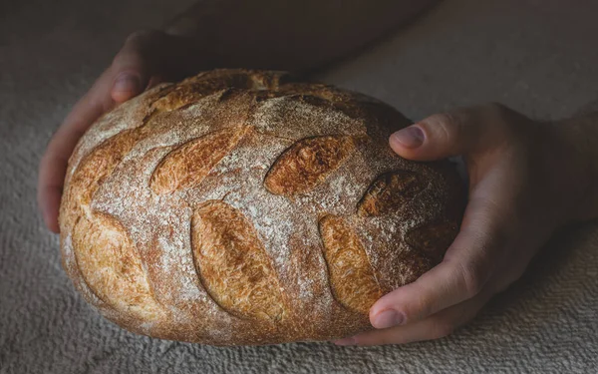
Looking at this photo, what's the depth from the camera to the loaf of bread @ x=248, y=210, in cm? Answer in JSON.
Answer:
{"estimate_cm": 55.3}
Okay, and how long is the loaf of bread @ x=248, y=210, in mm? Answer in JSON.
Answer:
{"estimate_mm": 245}
